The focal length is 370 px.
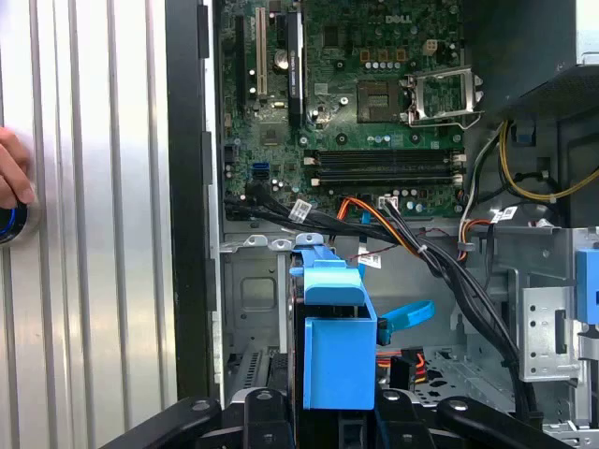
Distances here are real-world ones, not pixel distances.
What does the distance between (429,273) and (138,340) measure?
317mm

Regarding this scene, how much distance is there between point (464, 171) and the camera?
361 millimetres

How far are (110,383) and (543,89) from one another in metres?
0.485

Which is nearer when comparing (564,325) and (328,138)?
(564,325)

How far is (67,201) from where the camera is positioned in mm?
388

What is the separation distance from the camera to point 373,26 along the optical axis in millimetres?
374

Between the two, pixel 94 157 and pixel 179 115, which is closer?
pixel 179 115

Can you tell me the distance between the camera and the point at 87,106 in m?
0.387

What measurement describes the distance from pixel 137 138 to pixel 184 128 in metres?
0.205

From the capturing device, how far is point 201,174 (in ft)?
0.718

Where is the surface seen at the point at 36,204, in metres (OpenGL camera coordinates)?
(-0.271, 0.025, -0.383)

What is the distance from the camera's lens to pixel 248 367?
33.6 cm

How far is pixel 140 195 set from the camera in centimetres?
39.0

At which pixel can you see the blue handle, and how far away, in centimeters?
(332, 337), 10.8 centimeters

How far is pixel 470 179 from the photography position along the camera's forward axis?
0.383 meters

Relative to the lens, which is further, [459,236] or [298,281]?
[459,236]

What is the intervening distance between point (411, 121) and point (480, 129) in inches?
3.14

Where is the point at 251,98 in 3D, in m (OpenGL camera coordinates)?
(-0.046, 0.130, -0.370)
